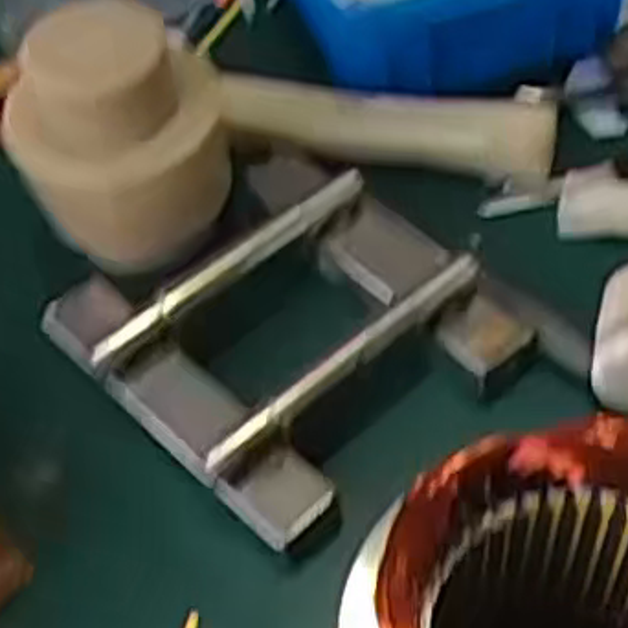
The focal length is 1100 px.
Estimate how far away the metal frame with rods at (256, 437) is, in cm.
59.4
